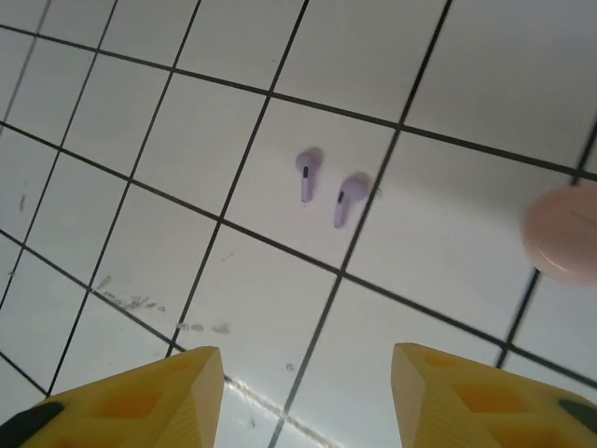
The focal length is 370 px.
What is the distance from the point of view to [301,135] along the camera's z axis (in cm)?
25.8

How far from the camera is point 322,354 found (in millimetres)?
234

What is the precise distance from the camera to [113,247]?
1.017ft

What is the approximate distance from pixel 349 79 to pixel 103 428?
24.3cm

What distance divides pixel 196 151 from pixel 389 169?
15.1 centimetres

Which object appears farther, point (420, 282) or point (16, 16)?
point (16, 16)

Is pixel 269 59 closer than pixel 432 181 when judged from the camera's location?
No

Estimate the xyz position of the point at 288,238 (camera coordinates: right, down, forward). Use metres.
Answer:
(-0.006, 0.007, 0.252)

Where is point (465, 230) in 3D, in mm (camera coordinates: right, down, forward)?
(97, 1, 212)

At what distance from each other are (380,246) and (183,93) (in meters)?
0.204

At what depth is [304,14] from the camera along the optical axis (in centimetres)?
27.0

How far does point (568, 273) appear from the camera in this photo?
17.9 centimetres

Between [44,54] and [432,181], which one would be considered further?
[44,54]

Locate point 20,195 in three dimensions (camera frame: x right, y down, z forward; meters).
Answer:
(-0.277, -0.032, 0.364)

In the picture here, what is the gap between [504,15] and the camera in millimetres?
219

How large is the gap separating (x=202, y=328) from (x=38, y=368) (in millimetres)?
179

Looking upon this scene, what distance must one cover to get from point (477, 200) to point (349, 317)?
4.06 inches

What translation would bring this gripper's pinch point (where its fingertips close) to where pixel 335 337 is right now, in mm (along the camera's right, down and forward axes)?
(21, 35, 139)

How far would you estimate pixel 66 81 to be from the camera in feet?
1.182

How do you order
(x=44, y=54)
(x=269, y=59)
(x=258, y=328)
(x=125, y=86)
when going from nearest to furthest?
(x=258, y=328) → (x=269, y=59) → (x=125, y=86) → (x=44, y=54)

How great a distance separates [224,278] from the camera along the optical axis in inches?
10.50

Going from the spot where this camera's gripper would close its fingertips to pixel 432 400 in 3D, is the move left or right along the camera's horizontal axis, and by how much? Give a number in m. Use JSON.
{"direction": "right", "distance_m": 0.022}

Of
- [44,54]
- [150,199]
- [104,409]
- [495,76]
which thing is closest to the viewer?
[104,409]

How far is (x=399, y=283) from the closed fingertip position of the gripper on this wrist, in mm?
142

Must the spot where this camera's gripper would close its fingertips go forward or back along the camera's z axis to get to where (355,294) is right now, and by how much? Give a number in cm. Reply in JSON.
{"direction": "forward", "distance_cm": 13.8}

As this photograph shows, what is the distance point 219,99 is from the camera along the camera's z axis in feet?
0.946

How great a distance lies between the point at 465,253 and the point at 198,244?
0.607 ft
